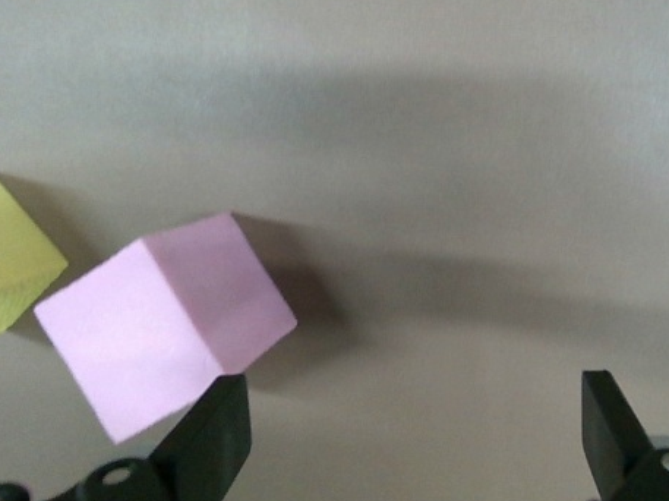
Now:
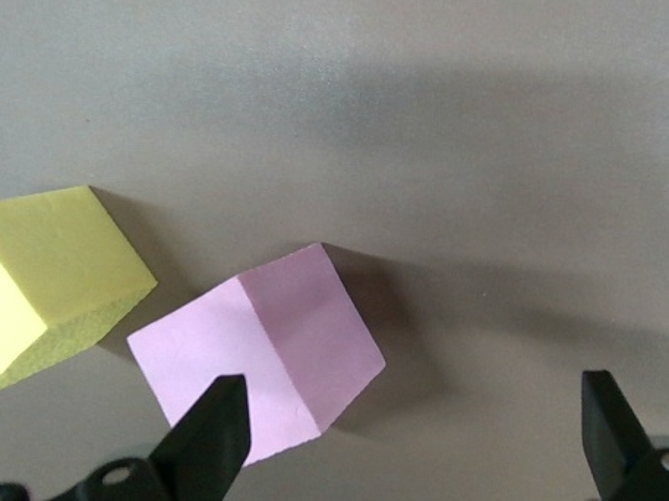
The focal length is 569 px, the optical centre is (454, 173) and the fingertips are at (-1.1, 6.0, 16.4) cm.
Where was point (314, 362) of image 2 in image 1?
[222, 319]
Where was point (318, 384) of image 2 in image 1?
[226, 339]
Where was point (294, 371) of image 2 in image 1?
[202, 327]
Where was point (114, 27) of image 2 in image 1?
[9, 9]
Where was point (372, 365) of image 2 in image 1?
[283, 324]
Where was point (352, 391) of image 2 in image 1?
[261, 346]
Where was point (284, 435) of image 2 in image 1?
[194, 386]
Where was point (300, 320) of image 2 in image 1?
[208, 282]
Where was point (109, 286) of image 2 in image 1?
[15, 267]
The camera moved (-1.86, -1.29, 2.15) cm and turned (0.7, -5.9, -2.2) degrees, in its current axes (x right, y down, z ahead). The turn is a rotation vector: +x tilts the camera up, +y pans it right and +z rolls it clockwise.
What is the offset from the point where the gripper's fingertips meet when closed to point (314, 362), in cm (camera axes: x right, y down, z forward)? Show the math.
Match in image 1: (222, 319)
Lens distortion: small
Without the rotation = (222, 319) rotated by (-0.7, 5.9, 2.2) degrees = (282, 313)
Parallax in y = 313 - 362 = -49 px
Pixels from centre = 313 - 173 = 140 px
Depth = (focal length × move down - pixels from centre × move ahead) / parallax = (569 × (-1.29) - 140 × 2.15) / (-49) = (-734.01 - 301) / (-49) = -1035.01 / (-49) = 21.1 cm
Right of the camera = (x - centre x) × depth / focal length = (314 - 454) × 21.1 / 569 = -5.2 cm
Down from the camera = (y - centre y) × depth / focal length = (362 - 173) × 21.1 / 569 = 7.0 cm
Offset = (right, down, depth) - fingertips = (-5.2, 7.0, 21.1) - (-1.1, 6.0, 16.4) = (-4.1, 1.0, 4.7) cm
Between the fingers? no
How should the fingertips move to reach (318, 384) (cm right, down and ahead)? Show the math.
Match in image 1: (226, 339)
Lens distortion: small
Without the rotation = (226, 339) rotated by (-0.7, 5.9, 2.2) degrees = (285, 333)
Parallax in y = 333 - 384 = -51 px
Pixels from centre = 333 - 173 = 160 px
Depth = (focal length × move down - pixels from centre × move ahead) / parallax = (569 × (-1.29) - 160 × 2.15) / (-51) = (-734.01 - 344) / (-51) = -1078.01 / (-51) = 21.1 cm
Right of the camera = (x - centre x) × depth / focal length = (318 - 454) × 21.1 / 569 = -5.0 cm
Down from the camera = (y - centre y) × depth / focal length = (384 - 173) × 21.1 / 569 = 7.8 cm
Offset = (right, down, depth) - fingertips = (-5.0, 7.8, 21.1) - (-1.1, 6.0, 16.4) = (-3.9, 1.8, 4.7) cm
Between the fingers? no
